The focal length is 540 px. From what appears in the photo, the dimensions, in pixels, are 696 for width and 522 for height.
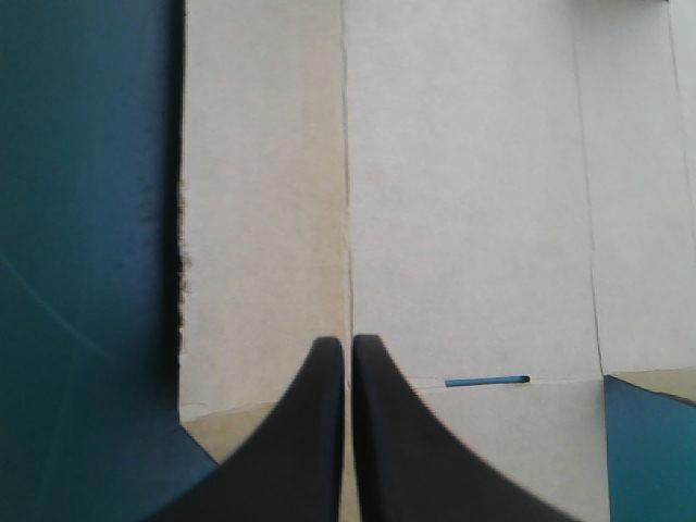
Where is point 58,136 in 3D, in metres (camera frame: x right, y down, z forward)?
(-0.123, -0.042, 0.235)

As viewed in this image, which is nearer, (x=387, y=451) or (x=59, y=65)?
(x=387, y=451)

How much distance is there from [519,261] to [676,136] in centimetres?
17.8

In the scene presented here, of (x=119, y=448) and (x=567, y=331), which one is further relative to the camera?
(x=567, y=331)

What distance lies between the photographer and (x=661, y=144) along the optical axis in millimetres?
395

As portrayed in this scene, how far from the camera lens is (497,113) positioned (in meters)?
0.338

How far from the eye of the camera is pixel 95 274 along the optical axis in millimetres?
235

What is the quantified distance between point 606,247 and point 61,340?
32.6 centimetres

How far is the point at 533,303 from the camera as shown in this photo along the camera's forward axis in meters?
0.335

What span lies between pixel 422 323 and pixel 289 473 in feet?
0.793

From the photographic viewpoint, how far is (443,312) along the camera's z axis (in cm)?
30.9

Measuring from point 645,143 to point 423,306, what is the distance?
218mm

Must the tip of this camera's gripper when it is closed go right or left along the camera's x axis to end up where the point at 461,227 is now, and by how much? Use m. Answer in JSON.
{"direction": "right", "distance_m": 0.068}

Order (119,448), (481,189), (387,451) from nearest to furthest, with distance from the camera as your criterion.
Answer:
(387,451) → (119,448) → (481,189)

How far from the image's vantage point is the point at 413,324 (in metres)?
0.301

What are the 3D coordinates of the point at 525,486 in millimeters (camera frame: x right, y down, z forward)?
(108, 151, 324)

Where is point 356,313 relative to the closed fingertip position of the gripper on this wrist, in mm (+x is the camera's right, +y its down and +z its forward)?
(5, 11, 166)

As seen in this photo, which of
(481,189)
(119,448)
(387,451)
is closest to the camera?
(387,451)

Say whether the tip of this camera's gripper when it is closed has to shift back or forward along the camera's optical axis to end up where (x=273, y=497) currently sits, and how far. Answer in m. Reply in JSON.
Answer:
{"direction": "back", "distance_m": 0.058}

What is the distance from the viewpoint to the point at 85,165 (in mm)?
238

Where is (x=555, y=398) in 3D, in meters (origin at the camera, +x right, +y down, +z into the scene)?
(0.132, 0.102, 0.338)

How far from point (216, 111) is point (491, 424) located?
0.767ft

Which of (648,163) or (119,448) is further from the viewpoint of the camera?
(648,163)

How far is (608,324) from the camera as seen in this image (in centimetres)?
35.8

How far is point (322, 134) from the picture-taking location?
0.286m

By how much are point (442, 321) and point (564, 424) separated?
11.2 centimetres

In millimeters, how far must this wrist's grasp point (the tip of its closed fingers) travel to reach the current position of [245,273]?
150
